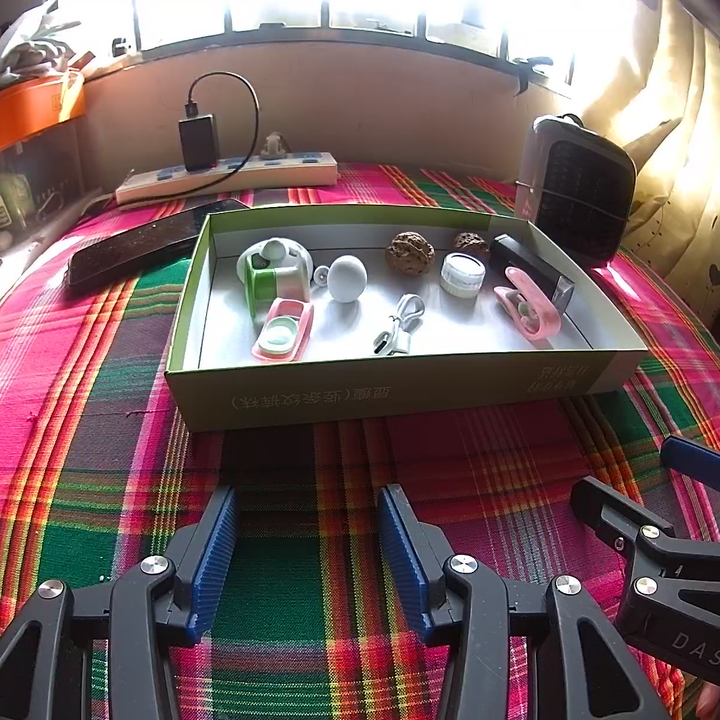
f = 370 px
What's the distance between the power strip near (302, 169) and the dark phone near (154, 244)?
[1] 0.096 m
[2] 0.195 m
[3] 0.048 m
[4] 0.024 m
[2]
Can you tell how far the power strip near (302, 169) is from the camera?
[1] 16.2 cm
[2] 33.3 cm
[2]
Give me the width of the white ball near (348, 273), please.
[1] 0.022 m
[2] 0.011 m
[1]
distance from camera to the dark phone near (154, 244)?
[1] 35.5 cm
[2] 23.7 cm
[2]
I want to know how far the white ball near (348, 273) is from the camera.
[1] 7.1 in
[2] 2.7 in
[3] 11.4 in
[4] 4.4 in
[1]
